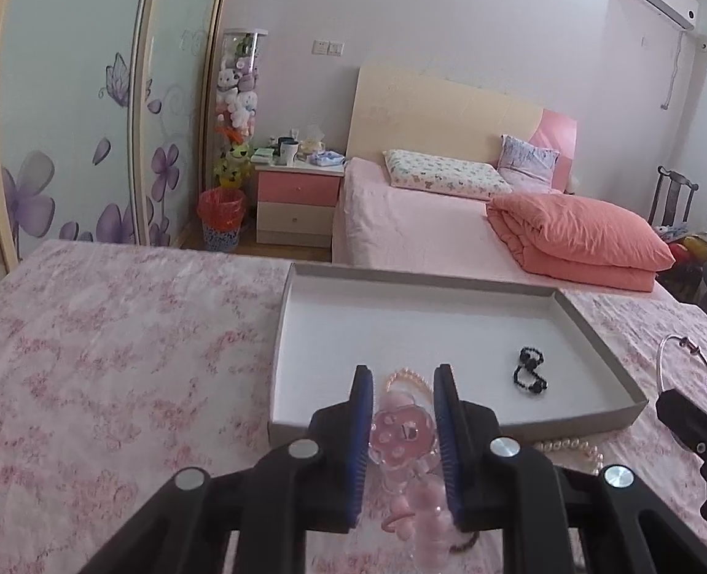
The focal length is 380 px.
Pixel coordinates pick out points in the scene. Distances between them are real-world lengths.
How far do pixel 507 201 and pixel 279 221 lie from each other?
1179 mm

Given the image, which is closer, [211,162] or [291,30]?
[291,30]

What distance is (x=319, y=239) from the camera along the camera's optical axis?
81.72 inches

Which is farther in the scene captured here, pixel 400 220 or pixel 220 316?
pixel 400 220

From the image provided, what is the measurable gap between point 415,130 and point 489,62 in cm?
66.0

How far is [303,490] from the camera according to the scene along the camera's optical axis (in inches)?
2.67

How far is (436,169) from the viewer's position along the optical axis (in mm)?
1845

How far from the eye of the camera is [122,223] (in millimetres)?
1292

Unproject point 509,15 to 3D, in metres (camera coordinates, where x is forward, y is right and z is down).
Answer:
(1.731, 0.896, -1.690)

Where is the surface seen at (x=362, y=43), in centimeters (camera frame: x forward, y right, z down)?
(184.4, 0.9, -139.4)

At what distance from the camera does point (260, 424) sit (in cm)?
25.7

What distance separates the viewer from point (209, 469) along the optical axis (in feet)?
0.713

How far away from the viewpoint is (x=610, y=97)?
1.986 m

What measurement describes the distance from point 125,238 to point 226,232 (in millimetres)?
632

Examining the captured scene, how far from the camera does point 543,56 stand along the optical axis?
1864 mm

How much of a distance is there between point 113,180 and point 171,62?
0.641 meters

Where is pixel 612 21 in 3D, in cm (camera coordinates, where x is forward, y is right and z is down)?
(166.9, 172.4, -189.3)

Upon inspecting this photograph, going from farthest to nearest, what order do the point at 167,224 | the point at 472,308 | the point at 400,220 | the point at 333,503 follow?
the point at 167,224 → the point at 400,220 → the point at 472,308 → the point at 333,503

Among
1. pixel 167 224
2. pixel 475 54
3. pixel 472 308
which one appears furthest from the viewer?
pixel 475 54

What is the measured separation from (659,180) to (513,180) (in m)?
1.161

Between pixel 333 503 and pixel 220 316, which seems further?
pixel 220 316

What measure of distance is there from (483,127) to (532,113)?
36.7 cm

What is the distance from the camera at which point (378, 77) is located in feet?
6.253
